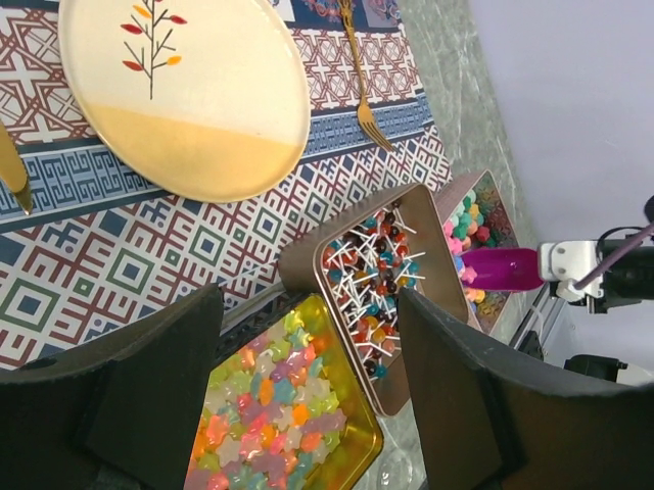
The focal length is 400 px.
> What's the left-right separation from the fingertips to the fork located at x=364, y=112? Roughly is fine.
right: 2 inches
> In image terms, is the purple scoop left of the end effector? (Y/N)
N
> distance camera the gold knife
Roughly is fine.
approx. 9 inches
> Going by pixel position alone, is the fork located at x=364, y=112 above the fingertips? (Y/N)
Y
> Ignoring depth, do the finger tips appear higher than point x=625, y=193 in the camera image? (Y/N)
N
